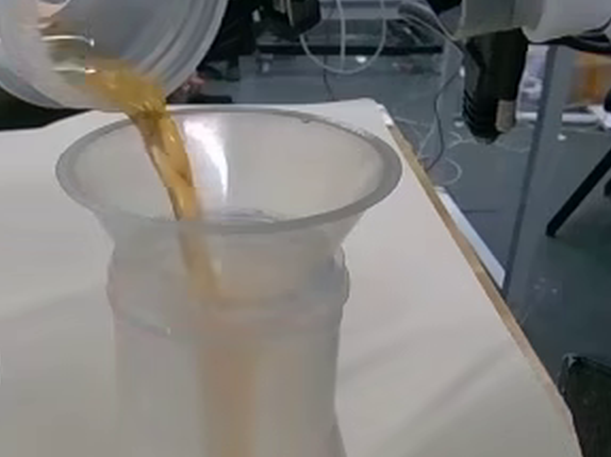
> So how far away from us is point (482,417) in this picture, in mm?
Roughly 302 millimetres
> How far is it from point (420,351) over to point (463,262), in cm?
Roughly 9.1 centimetres
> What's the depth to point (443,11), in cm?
Roughly 16.6 centimetres
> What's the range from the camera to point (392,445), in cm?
Roughly 28.1 centimetres
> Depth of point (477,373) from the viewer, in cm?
Roughly 33.0 centimetres
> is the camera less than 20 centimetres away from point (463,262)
No
